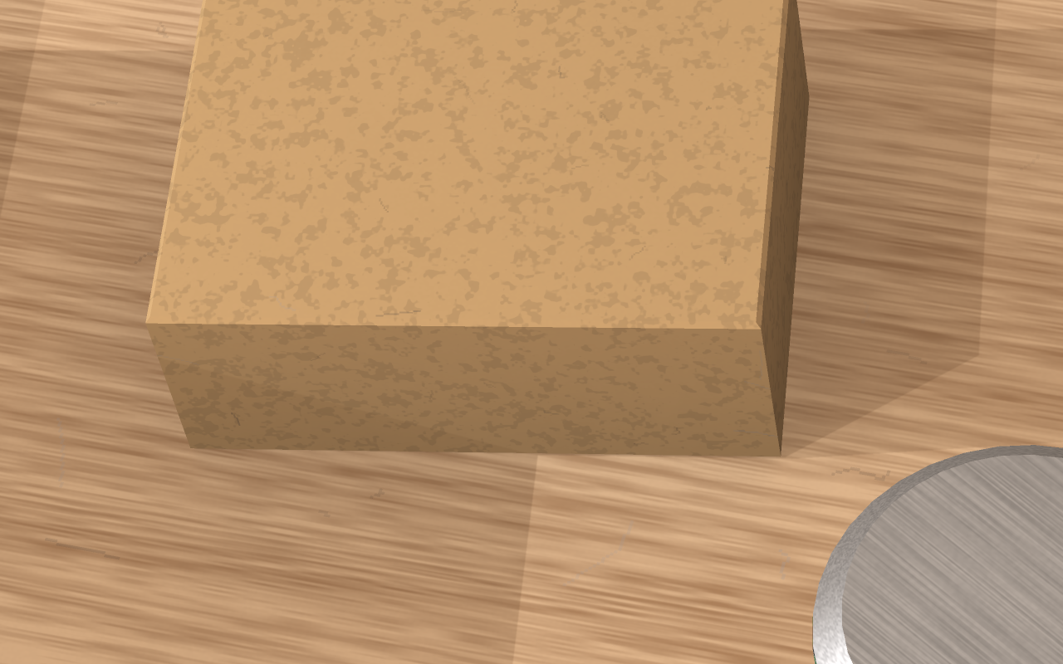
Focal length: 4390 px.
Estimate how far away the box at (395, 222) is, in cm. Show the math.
True size ~ 10.7 cm
Opposite edges: (163, 219), (798, 228)
Size in the image = sqrt((798 - 163)**2 + (228 - 219)**2) = 635 px
Depth = focal length * true size / size in the image = 4390 * 10.7 / 635 = 74.0 cm
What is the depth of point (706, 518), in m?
0.722
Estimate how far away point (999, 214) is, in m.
0.748
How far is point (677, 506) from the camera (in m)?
0.724
